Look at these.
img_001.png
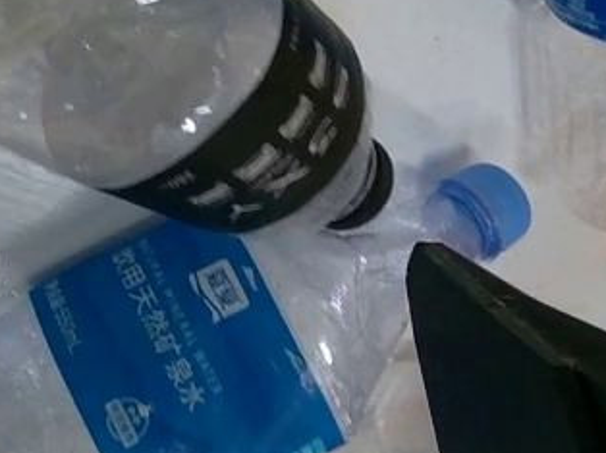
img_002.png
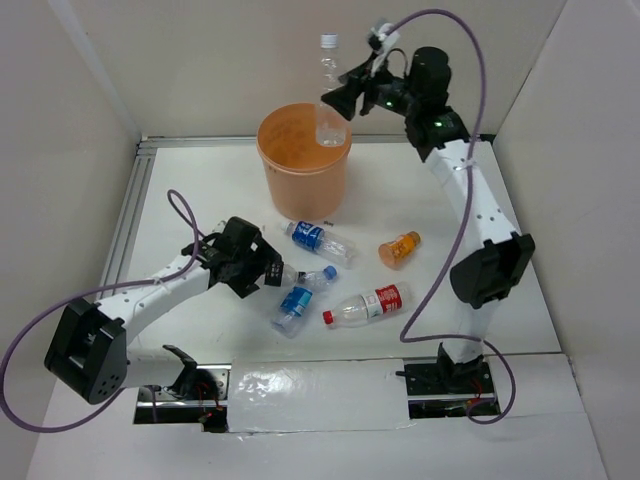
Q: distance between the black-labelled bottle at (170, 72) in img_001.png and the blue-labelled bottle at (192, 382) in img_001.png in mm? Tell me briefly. That's roughly 108 millimetres.
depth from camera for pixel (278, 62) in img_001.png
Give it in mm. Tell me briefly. I'd estimate 139 millimetres.
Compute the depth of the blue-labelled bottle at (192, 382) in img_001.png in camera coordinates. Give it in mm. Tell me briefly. It's 212 millimetres away.
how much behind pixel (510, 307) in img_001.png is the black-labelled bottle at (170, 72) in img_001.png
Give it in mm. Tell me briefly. Around 24 millimetres, I think.
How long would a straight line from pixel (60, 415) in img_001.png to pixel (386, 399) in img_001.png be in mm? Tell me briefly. Approximately 170 millimetres.
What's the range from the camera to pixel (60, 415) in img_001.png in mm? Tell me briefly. It's 207 millimetres away.
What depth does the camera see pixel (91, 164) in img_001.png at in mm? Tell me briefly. About 141 millimetres.
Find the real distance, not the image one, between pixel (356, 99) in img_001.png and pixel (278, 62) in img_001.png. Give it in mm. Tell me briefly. That's roughly 31 millimetres.
